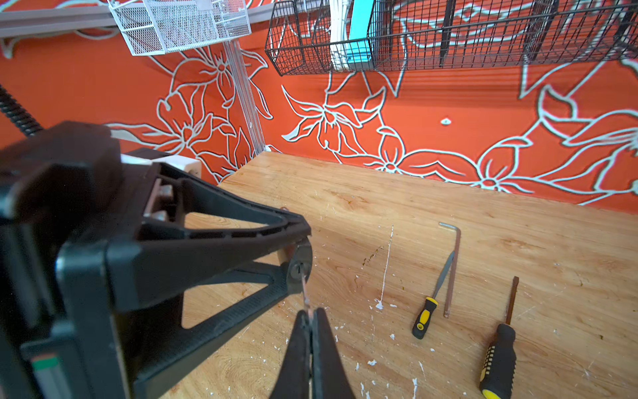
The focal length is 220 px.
The distance between the camera and the surface at x=470, y=128 comes out to 0.50 m.
The distance between the camera and the surface at x=126, y=229 comes out to 0.06 m.
The distance between the camera and the surface at x=454, y=226 comes out to 0.45 m.
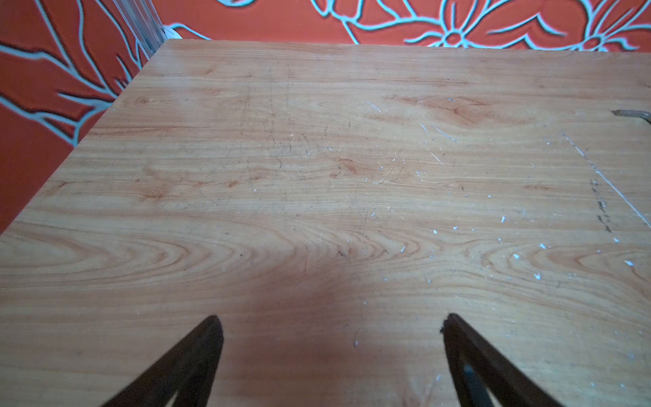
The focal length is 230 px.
The distance between the camera and the surface at x=296, y=366 comes out to 0.14 m.
The distance between the camera and the surface at x=560, y=295 comes out to 0.17 m.
The distance between the camera and the surface at x=257, y=252 comes out to 0.18 m.
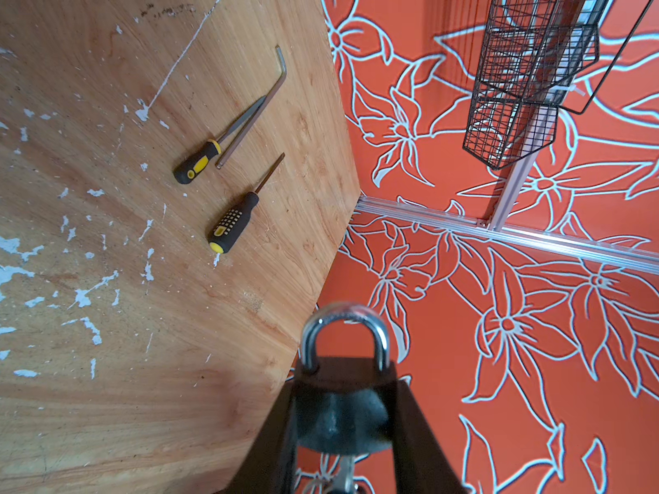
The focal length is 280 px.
The distance between the camera and the surface at x=594, y=178 comes out to 0.53 m.
The distance between the camera and the surface at x=199, y=299 comes out to 0.37 m.
The distance between the camera and the surface at x=175, y=467 comes out to 0.40 m.
